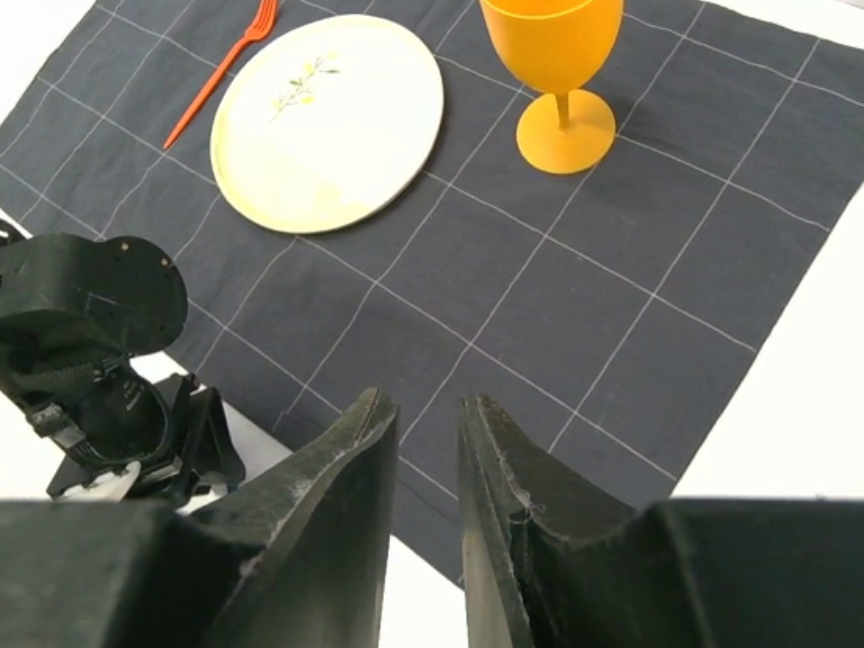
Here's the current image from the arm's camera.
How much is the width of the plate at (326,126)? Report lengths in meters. Approximately 0.211 meters.
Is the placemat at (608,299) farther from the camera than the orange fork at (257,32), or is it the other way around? The orange fork.
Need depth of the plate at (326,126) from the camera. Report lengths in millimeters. Approximately 521 millimeters.
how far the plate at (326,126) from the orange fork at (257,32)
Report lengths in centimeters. Approximately 14.3 centimeters.
